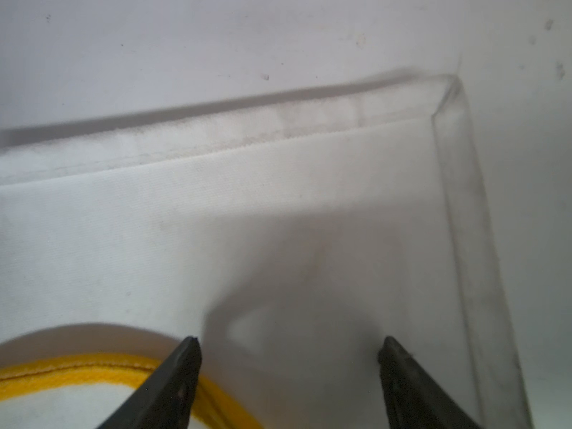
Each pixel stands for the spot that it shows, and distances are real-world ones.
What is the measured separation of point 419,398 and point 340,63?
0.439 ft

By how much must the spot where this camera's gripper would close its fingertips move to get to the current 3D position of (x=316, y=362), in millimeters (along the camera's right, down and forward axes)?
(13, 14, 16)

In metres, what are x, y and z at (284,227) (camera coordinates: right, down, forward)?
(-0.001, 0.006, 0.115)

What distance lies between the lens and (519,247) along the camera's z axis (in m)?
0.111

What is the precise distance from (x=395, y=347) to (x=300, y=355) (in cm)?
4.7

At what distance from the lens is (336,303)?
114 millimetres

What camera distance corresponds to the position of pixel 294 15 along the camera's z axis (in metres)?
0.132

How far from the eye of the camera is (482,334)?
10.8cm

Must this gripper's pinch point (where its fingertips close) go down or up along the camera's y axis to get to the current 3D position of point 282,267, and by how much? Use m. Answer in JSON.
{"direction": "up", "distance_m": 0.026}

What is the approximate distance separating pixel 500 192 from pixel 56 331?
213 mm

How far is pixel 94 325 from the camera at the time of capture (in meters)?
0.109

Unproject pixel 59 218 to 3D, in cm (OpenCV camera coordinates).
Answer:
(-10.9, 0.2, 11.5)

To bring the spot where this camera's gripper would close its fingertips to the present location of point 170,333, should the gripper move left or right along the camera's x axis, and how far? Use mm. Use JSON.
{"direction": "left", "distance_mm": 54}

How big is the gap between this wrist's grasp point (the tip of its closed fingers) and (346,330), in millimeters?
32

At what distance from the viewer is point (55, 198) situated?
11.7 cm

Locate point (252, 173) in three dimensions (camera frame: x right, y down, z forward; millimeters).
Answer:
(-16, -18, 116)

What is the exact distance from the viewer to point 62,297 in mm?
111

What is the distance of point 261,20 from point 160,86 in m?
0.065

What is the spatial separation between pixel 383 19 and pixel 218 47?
90 millimetres

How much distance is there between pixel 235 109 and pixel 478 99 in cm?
12.2

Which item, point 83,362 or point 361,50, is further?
point 361,50

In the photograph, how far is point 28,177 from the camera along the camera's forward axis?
120 mm

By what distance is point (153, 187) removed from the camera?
11.5 cm
